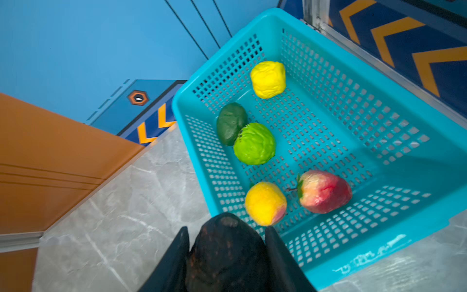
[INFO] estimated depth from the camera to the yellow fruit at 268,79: 12.0 inches
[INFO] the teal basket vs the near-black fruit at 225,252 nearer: the near-black fruit
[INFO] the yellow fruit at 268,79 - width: 2.5 inches
